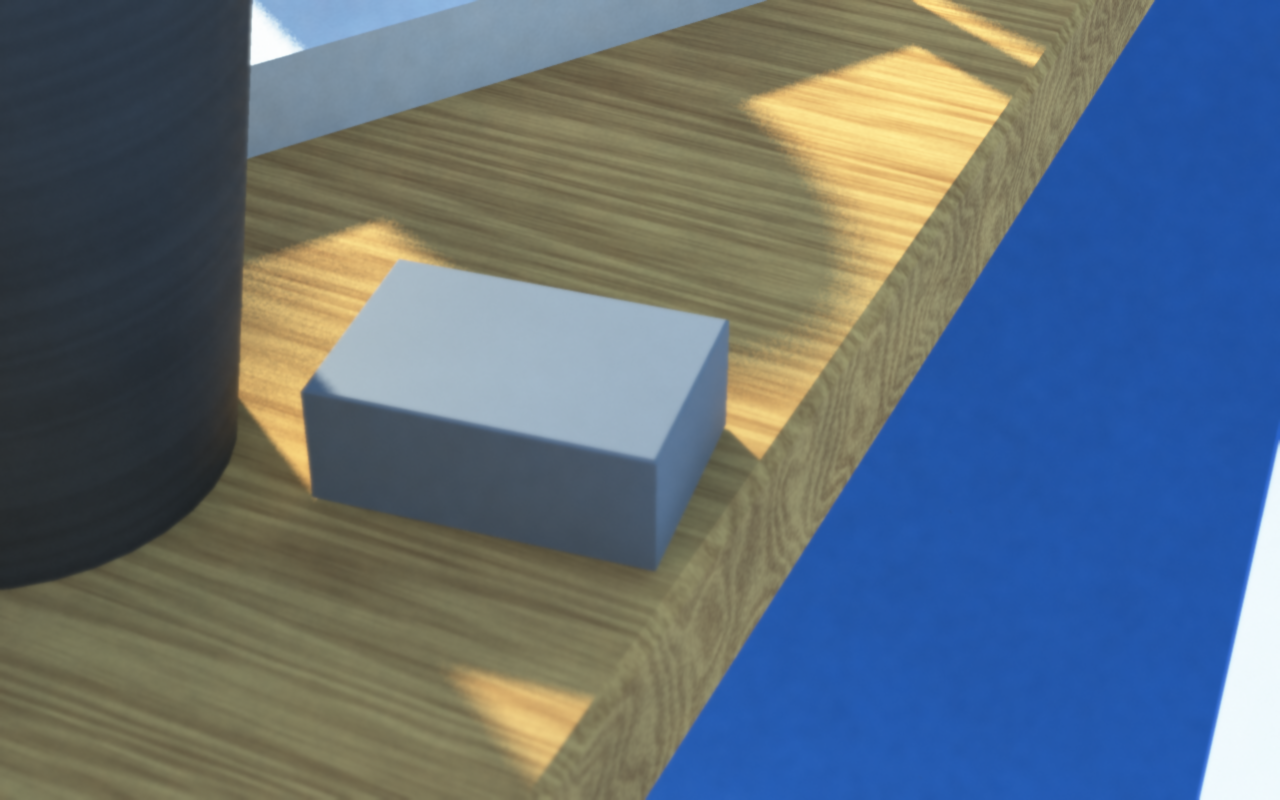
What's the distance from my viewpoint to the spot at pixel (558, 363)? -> roughly 11.9 in
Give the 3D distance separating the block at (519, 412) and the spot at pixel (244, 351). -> roughly 2.5 in
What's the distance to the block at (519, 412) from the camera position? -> roughly 11.6 in
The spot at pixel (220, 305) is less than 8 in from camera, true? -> no
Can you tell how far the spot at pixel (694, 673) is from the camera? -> roughly 12.1 in
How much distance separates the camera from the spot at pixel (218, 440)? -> roughly 12.1 in
